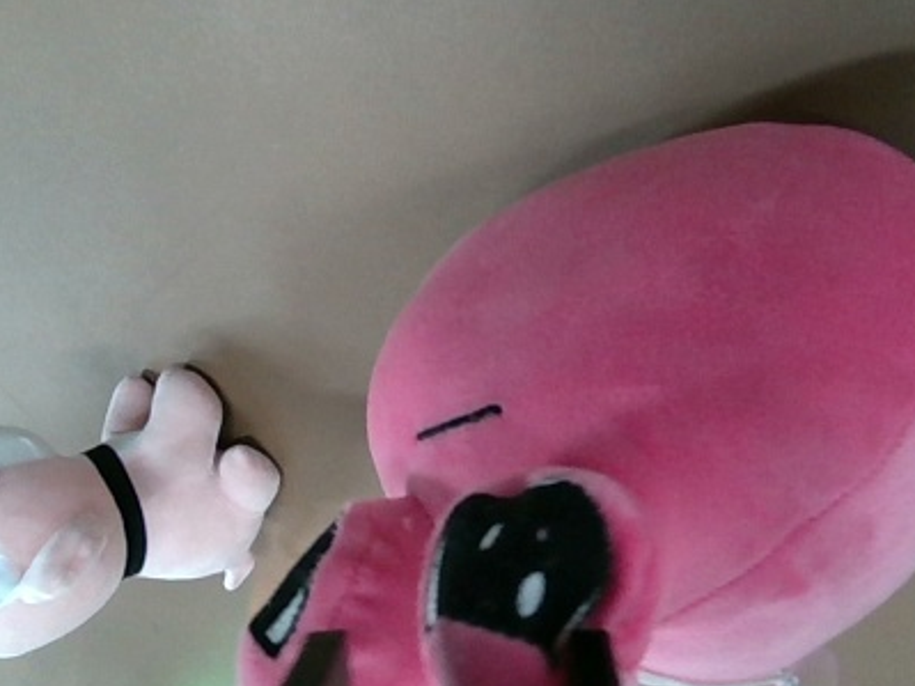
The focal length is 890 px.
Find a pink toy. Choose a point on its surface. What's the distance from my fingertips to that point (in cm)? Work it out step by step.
Where the fingertips would meet: pixel (456, 675), depth ≈ 16.4 cm
Pink toy: pixel (689, 404), depth ≈ 17.3 cm
Ahead = object depth − fingertip depth = 17.3 − 16.4 = 0.9 cm
Right of the fingertips ≈ 4.5 cm
Down from the fingertips ≈ -5.0 cm
Total distance = √(ahead² + right² + down²) = √(0.9² + 4.5² + (-5.0)²) = 6.8 cm
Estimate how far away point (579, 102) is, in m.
0.295
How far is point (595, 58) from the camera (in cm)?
28.4
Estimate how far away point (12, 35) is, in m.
0.410
